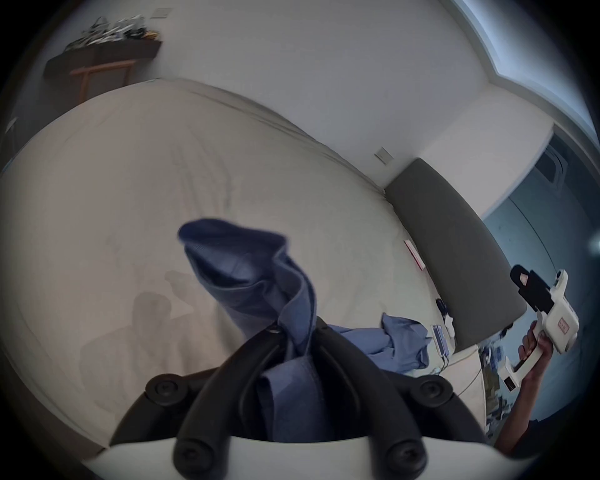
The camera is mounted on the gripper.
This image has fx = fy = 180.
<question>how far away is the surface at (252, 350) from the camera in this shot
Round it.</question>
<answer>7 centimetres</answer>
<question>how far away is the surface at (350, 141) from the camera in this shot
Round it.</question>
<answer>120 centimetres</answer>
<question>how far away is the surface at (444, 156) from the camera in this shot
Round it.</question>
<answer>103 centimetres</answer>
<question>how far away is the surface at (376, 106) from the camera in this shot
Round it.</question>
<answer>99 centimetres</answer>
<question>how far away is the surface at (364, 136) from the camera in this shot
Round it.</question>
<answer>117 centimetres</answer>
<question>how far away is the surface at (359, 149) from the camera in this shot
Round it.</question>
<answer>124 centimetres</answer>
